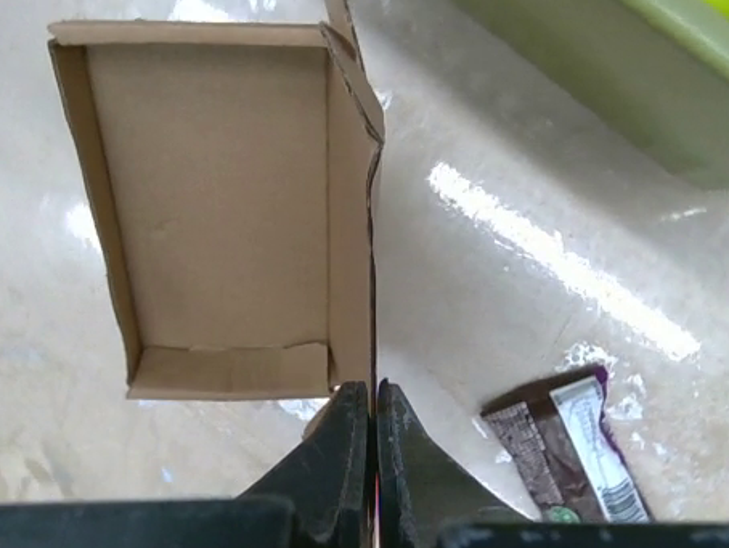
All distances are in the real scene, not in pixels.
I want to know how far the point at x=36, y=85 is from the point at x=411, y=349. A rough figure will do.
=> I'd say 23 centimetres.
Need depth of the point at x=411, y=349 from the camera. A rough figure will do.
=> Somewhere near 31 centimetres.
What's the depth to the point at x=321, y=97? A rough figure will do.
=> About 21 centimetres from the camera.
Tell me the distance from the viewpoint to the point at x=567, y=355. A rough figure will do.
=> It's 30 centimetres away.
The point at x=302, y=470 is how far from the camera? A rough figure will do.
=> Somewhere near 9 centimetres.
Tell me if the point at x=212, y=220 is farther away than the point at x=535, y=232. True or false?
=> false
